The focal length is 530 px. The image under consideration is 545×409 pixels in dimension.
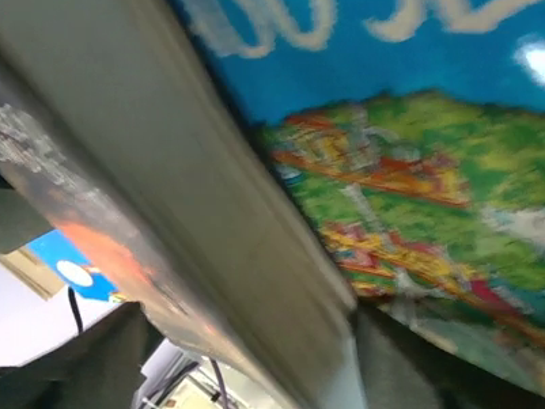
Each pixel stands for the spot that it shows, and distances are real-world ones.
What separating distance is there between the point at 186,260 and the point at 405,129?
0.168ft

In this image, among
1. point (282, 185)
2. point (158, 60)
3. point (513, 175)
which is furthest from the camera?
point (282, 185)

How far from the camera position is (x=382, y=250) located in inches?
4.25

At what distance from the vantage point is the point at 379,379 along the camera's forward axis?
0.12m

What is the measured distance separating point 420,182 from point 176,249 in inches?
1.89

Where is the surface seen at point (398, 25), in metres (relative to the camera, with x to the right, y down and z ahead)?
(0.014, -0.020, 0.062)

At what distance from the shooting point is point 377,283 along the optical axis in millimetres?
123

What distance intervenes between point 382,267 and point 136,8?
0.07m

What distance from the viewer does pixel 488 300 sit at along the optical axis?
9.5 cm

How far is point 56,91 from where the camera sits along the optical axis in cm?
8.2

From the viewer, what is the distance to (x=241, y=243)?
0.363 feet

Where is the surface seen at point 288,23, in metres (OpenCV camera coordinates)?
(0.002, -0.025, 0.075)

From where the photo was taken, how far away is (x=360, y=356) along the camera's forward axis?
13.9 centimetres

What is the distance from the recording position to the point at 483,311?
0.327ft

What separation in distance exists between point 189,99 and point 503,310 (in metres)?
0.07

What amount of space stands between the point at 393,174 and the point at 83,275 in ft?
0.81

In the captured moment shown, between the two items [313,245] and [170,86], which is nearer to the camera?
[170,86]

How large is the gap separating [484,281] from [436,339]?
0.04 m

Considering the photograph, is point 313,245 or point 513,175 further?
point 313,245

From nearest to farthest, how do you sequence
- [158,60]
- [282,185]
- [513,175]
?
[513,175] < [158,60] < [282,185]

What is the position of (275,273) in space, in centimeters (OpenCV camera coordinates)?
(0.1, 1.6, 11.8)

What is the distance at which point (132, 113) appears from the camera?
0.09 m

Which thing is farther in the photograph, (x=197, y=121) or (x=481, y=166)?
(x=197, y=121)
